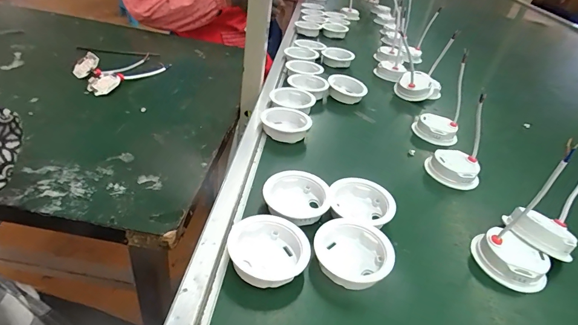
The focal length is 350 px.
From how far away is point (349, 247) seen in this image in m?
0.351

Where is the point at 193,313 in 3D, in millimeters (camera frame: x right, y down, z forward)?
(-72, 114, 264)

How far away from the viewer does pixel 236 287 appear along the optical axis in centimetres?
30.0

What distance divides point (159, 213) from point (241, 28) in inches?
30.93

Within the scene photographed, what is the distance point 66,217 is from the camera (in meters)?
0.361

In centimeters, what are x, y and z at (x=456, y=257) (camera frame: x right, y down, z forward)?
(51.8, 29.5, 107.9)

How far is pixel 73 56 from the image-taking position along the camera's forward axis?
684 millimetres

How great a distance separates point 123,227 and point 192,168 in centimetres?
12.2

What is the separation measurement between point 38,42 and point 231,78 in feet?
1.302

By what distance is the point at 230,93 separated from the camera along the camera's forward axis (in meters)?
0.632

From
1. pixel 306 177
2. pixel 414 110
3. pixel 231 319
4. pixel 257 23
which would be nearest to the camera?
pixel 306 177

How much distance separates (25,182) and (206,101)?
0.293 m

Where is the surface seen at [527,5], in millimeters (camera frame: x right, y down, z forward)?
(1346, -889, 1966)

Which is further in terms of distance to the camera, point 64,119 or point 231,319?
point 231,319

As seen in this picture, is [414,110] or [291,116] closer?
[291,116]

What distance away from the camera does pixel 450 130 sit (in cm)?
55.5

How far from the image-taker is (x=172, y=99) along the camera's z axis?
59.0 cm

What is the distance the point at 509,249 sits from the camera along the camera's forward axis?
14.00 inches

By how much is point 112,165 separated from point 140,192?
0.211 ft

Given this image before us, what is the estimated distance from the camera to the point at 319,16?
1.015 m

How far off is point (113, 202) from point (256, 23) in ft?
1.040

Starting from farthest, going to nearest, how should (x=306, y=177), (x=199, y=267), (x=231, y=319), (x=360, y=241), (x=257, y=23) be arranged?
(x=231, y=319), (x=257, y=23), (x=306, y=177), (x=360, y=241), (x=199, y=267)
